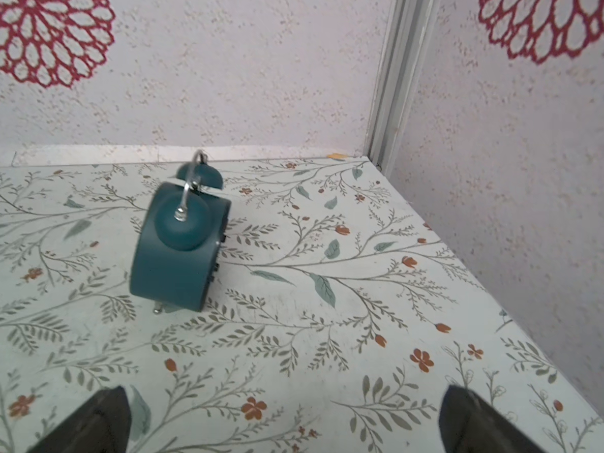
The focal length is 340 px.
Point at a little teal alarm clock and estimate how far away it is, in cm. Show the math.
Location: (178, 251)
Opposite edges: (144, 216), (225, 239)
Size in the image = √((225 - 144)² + (239 - 216)²) = 84 px
Real size ≈ 5.8 cm
Depth = focal length · real size / size in the image = 340 · 5.8 / 84 = 23.5 cm
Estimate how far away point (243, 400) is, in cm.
21.9
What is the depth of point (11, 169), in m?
0.43
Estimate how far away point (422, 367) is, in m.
0.25
